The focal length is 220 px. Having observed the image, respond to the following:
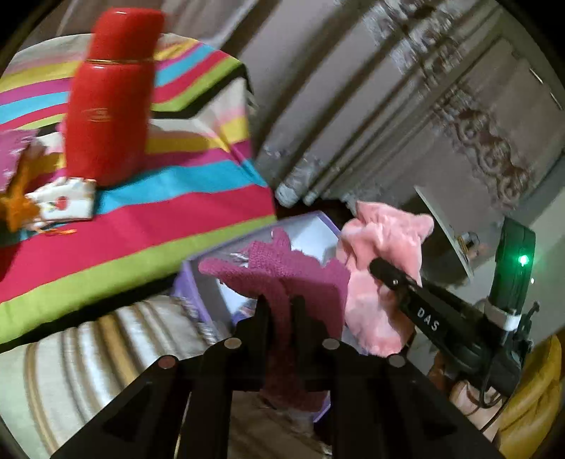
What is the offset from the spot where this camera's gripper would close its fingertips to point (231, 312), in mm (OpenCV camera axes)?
(-73, 75, 193)

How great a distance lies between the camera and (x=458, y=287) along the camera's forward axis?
1.088 meters

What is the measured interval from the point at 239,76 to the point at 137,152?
0.855 ft

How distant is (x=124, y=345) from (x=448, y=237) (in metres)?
1.406

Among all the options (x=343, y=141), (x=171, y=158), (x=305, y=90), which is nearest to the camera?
(x=171, y=158)

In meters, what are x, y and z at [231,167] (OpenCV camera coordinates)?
(-0.084, -0.135, 0.366)

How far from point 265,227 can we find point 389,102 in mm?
1017

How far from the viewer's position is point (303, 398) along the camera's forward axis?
97 mm

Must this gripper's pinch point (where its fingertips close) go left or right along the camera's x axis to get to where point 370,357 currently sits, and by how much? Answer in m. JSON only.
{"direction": "right", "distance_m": 0.035}

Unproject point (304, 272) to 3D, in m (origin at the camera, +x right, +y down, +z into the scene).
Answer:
(0.016, 0.019, 0.134)

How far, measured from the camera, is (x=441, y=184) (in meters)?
1.230

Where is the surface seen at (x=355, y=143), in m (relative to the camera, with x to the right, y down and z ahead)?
(0.416, -0.537, 1.040)

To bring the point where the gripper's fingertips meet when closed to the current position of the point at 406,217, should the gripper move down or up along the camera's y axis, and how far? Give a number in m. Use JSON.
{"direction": "up", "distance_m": 0.058}

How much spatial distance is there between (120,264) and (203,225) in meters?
0.123

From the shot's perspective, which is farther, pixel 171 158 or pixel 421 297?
pixel 171 158

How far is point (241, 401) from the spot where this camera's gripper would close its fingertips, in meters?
0.098

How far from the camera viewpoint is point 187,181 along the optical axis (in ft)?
0.988

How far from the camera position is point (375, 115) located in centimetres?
86.9

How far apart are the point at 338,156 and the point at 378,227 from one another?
1005mm

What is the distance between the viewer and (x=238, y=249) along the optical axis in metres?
0.295

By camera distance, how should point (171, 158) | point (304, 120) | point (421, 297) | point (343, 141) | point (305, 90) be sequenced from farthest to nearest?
point (343, 141)
point (304, 120)
point (305, 90)
point (171, 158)
point (421, 297)

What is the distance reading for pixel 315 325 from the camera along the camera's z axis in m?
0.093

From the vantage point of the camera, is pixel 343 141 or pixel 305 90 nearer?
pixel 305 90

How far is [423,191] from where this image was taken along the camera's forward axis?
111.9cm

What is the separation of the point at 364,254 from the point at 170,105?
0.516m

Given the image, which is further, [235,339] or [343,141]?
[343,141]

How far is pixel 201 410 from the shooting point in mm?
45
